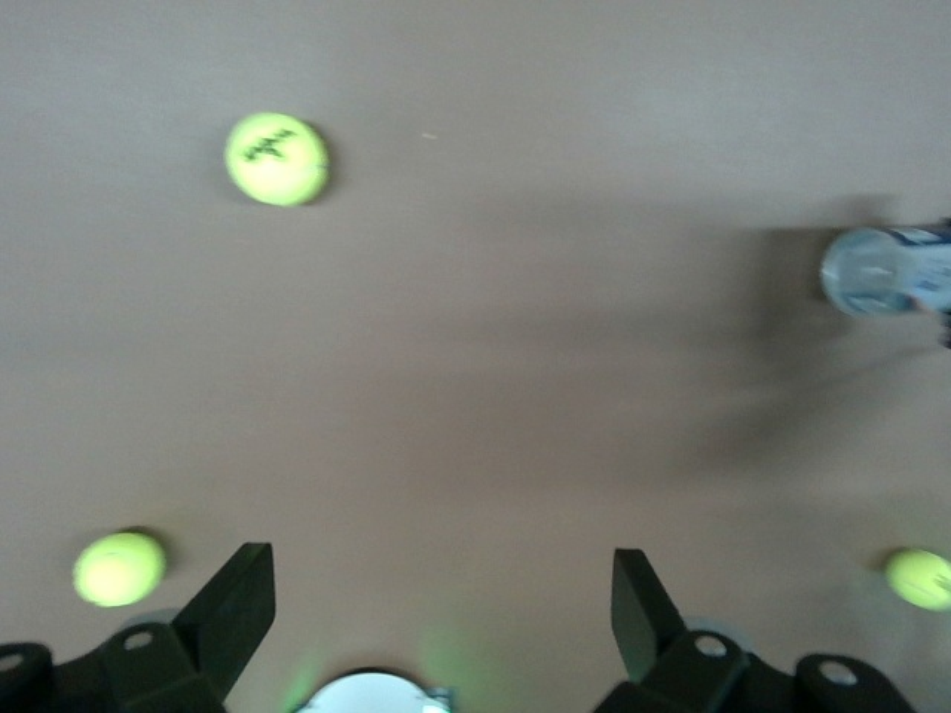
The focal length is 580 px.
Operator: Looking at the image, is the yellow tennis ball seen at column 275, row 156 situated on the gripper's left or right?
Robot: left
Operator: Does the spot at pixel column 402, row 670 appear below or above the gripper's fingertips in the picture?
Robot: below
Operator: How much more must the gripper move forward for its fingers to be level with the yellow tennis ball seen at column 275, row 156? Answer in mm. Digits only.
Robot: 275
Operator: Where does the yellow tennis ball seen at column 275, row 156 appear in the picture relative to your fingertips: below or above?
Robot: above
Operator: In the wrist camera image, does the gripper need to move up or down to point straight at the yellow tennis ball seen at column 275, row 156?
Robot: up
